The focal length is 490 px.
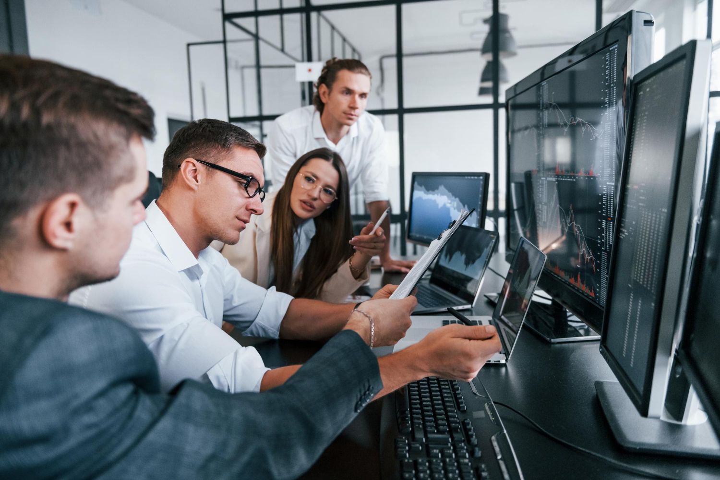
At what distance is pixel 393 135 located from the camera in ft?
15.3

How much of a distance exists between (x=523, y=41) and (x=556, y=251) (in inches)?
149

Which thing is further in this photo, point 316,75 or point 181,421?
point 316,75

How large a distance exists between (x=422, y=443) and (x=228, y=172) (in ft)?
2.56

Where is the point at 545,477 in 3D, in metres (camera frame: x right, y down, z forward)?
(0.24, 0.31, 0.64)

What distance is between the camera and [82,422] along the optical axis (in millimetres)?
432

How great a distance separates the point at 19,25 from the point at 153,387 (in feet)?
13.6

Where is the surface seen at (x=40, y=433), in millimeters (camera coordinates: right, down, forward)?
(-270, 163, 411)

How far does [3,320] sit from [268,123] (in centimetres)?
471

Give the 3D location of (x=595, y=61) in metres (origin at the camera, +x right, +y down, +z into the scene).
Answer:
(0.47, -0.36, 0.97)

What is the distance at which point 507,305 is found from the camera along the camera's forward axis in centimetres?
122

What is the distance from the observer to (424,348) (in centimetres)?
79

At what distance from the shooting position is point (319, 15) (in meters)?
4.71

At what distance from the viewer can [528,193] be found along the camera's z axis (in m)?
1.46

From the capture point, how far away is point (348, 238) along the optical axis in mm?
2027

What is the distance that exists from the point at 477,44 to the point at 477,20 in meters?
0.20

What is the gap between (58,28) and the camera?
4.80m

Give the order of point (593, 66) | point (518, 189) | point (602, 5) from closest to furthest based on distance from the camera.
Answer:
1. point (593, 66)
2. point (518, 189)
3. point (602, 5)

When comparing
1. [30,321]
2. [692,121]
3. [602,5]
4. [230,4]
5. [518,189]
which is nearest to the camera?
[30,321]

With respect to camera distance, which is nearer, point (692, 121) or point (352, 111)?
point (692, 121)

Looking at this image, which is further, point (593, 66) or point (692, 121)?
point (593, 66)

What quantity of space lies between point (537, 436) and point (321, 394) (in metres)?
0.35

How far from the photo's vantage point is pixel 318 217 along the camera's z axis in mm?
2074
